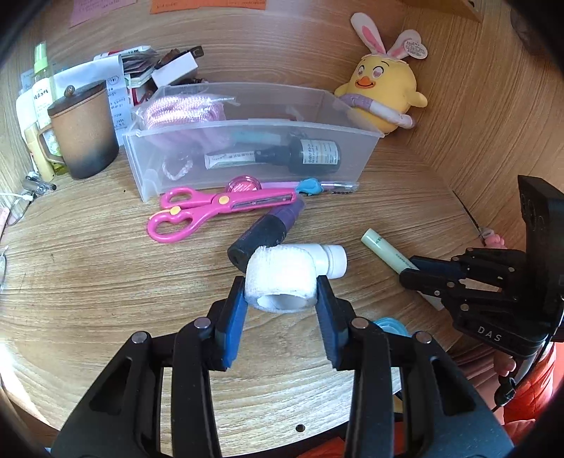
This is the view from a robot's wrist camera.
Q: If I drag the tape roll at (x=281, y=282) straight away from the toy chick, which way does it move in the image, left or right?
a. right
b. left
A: b
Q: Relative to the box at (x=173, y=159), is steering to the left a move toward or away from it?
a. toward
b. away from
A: a
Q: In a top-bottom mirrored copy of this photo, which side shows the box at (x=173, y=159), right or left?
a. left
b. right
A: a
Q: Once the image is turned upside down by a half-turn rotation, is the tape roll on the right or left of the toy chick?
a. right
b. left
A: a
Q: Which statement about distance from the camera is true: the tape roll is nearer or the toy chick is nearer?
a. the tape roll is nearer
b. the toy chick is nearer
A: a
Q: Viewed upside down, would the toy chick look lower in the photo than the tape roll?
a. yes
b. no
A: a
